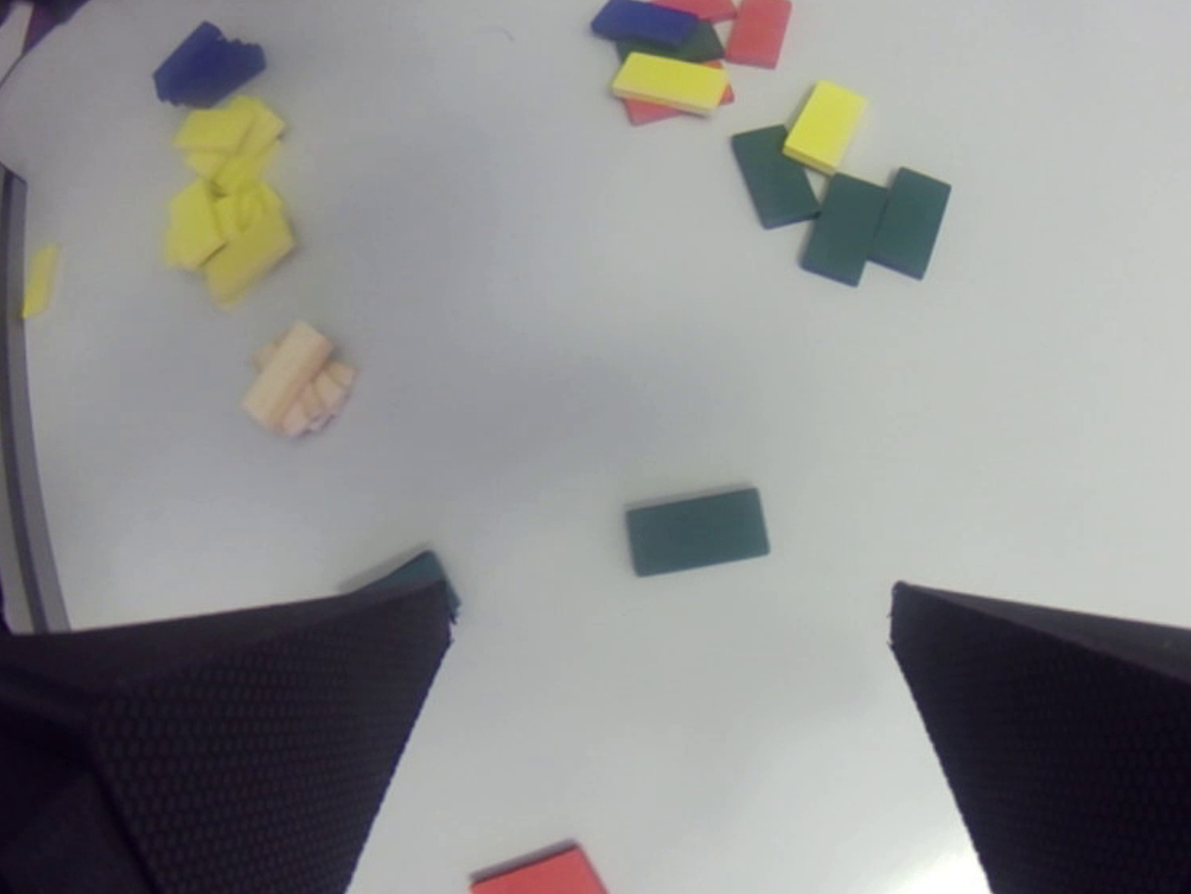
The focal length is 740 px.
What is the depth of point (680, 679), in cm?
21.7
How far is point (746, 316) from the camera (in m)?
0.248
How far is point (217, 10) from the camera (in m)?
0.342
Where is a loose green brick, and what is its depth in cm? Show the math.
Position in the image: (698, 532)
Edges: (628, 543), (765, 519)
Apparent size = sqrt((765 - 628)^2 + (543 - 519)^2) = 139 px
Actual size: about 4.3 cm
Distance = focal length * actual size / apparent size = 740 * 4.3 / 139 = 22.9 cm
